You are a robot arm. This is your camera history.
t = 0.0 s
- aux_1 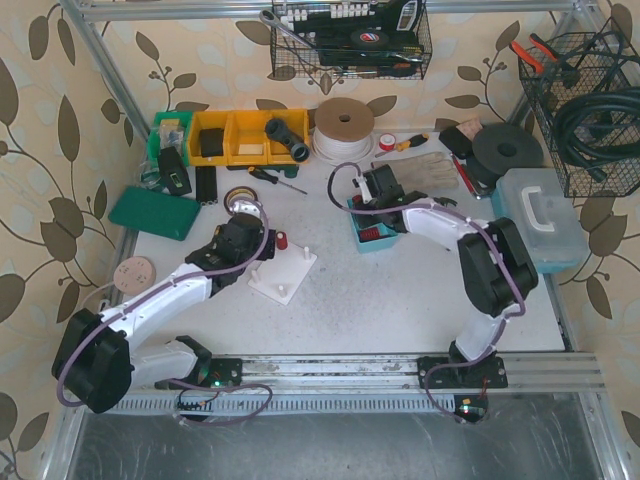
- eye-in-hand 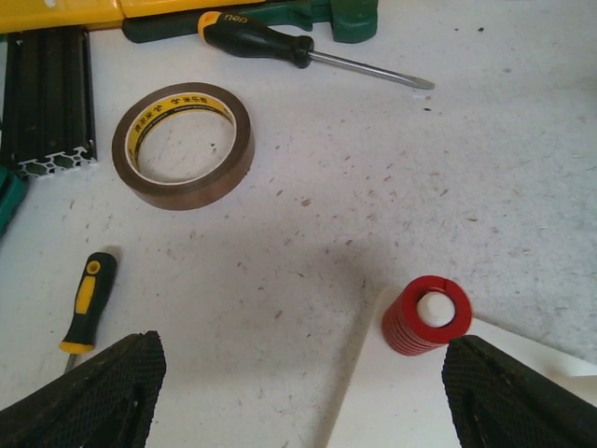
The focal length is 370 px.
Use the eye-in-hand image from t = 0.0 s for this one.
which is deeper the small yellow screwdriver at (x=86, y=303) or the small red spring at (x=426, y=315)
Comparing the small red spring at (x=426, y=315) and the small yellow screwdriver at (x=86, y=303), the more distant object is the small yellow screwdriver.
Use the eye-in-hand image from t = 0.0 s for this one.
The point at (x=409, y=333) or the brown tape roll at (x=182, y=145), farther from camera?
Of the pair the point at (x=409, y=333) and the brown tape roll at (x=182, y=145), the one farther out is the brown tape roll at (x=182, y=145).
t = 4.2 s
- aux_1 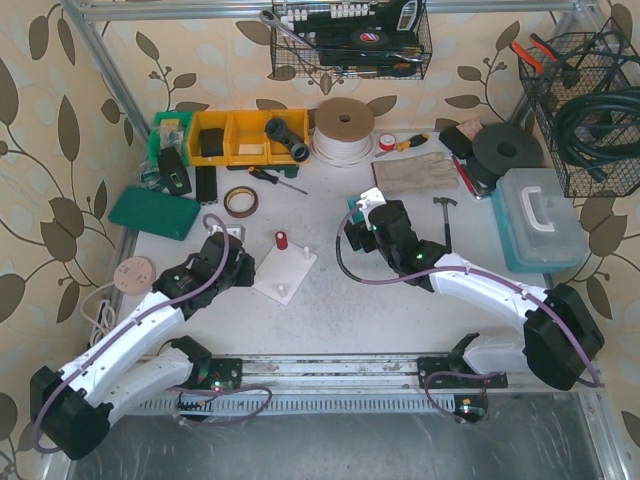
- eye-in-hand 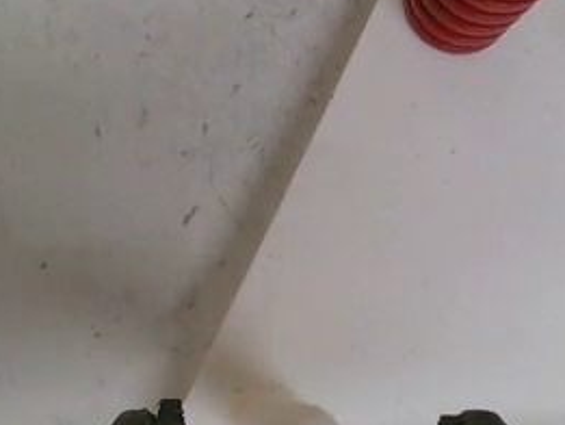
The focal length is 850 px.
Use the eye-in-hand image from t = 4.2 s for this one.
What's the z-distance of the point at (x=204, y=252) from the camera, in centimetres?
The camera sees the point at (x=204, y=252) at a depth of 22.3 centimetres.
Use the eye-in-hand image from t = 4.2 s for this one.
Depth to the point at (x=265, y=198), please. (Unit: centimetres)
Measured from the camera, the point at (x=265, y=198) is 22.7 centimetres away.
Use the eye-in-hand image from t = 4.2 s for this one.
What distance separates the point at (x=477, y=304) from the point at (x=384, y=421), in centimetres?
The distance of the point at (x=477, y=304) from the point at (x=384, y=421) is about 4.0 centimetres.
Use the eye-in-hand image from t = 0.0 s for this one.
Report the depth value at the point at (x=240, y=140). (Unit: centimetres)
From the lens, the point at (x=240, y=140) is about 25.1 centimetres away.
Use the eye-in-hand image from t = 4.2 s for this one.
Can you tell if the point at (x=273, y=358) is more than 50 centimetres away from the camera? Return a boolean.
false
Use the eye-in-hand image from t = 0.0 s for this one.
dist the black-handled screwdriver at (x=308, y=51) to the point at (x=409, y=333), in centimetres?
In the real scene, the black-handled screwdriver at (x=308, y=51) and the point at (x=409, y=333) are separated by 23.2 centimetres, point to point.
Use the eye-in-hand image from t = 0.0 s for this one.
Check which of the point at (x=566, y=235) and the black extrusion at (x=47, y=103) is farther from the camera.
Of the point at (x=566, y=235) and the black extrusion at (x=47, y=103), the camera is farther from the black extrusion at (x=47, y=103).
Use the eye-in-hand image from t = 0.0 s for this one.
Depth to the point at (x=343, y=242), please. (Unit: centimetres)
The camera depth at the point at (x=343, y=242) is 23.6 centimetres.
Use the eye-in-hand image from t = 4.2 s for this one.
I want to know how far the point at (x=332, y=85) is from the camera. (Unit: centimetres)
By my estimate, the point at (x=332, y=85) is 23.5 centimetres from the camera.
